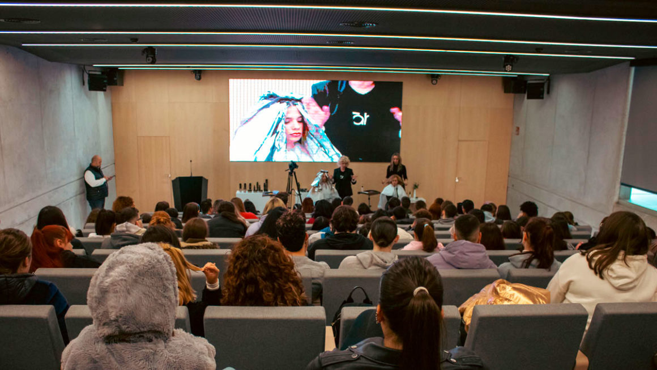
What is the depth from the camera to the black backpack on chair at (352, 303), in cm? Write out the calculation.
Opposite edges: (368, 294), (333, 336)
Physical span parallel to the image plane ~ 30.1 cm
Apparent span = sqrt((368 - 333)**2 + (336 - 294)**2) = 55 px
Focal length ~ 460 px
Depth = focal length * physical span / apparent span = 460 * 30.1 / 55 = 251.7 cm
